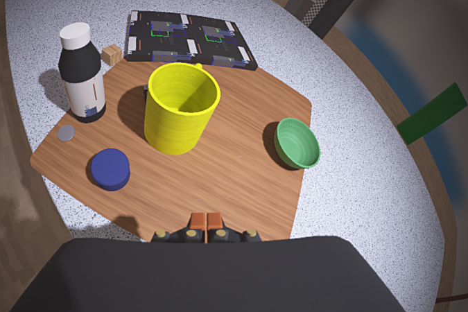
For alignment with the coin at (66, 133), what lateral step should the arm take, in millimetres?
left 177

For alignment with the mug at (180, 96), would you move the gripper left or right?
left

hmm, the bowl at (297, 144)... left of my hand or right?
right

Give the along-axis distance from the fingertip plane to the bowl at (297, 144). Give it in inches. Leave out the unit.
8.6

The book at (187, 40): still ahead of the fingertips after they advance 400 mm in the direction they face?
no

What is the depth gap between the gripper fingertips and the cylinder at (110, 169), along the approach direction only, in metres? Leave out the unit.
0.092

